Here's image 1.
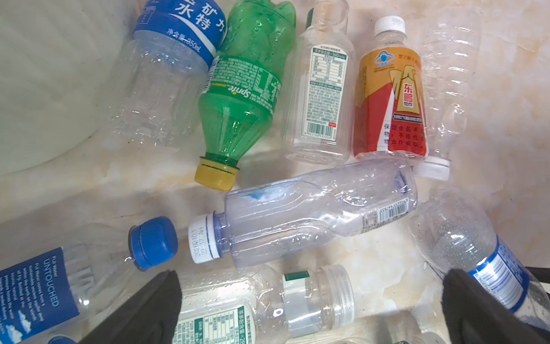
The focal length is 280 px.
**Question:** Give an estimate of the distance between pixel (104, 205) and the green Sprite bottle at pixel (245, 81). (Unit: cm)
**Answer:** 15.4 centimetres

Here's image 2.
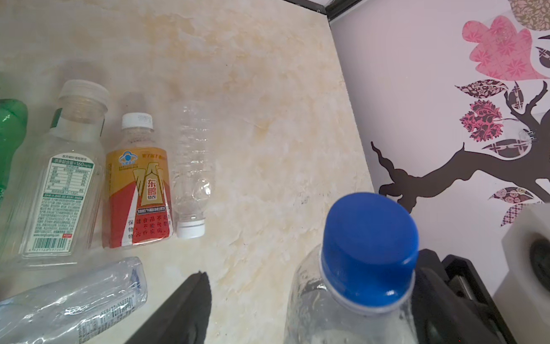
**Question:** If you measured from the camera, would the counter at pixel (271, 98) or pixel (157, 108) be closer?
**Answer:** It looks like pixel (157, 108) is nearer.

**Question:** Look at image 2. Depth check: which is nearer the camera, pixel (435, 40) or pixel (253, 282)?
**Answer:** Closer: pixel (253, 282)

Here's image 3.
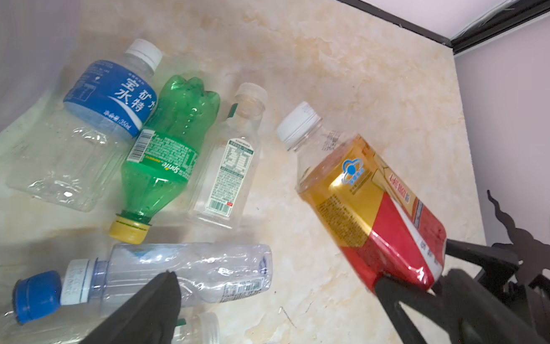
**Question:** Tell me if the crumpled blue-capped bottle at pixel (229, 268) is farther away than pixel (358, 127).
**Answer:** nope

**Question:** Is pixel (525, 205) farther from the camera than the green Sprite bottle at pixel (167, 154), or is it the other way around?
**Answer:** Pixel (525, 205) is deeper.

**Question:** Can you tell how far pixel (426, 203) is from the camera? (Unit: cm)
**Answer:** 53.5 centimetres, roughly.

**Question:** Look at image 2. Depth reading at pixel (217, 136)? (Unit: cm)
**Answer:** About 43.9 centimetres from the camera.

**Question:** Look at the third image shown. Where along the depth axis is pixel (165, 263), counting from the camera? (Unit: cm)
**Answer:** That's 29.8 centimetres.

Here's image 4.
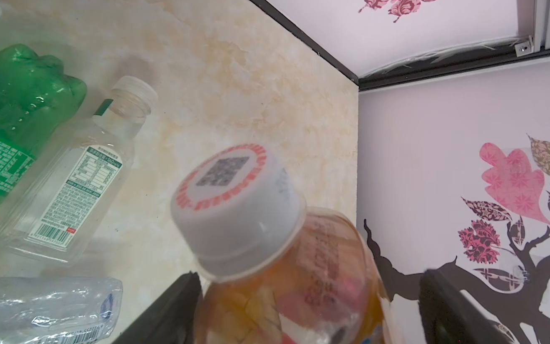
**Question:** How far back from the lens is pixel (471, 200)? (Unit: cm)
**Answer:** It's about 61.3 centimetres away.

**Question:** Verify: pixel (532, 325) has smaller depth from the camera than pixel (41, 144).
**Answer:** nope

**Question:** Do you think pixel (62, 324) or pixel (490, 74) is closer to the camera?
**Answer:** Pixel (62, 324) is closest.

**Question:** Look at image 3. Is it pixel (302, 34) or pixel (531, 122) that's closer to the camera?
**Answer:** It looks like pixel (302, 34) is nearer.

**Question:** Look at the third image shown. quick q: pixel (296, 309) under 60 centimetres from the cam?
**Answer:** yep

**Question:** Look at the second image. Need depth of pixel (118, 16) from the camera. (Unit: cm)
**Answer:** I'd estimate 36.8 centimetres.

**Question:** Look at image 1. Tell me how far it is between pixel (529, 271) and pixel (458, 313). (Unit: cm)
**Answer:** I get 22.8 centimetres.

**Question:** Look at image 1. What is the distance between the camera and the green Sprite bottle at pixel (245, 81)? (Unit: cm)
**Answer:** Maybe 21.0 centimetres.

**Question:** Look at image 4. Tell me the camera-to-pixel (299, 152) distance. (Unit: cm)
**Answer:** Approximately 56.0 centimetres.

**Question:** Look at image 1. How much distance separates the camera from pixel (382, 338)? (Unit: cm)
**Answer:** Pixel (382, 338) sits about 26.3 centimetres away.

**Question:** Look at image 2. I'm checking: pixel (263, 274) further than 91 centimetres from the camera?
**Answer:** nope

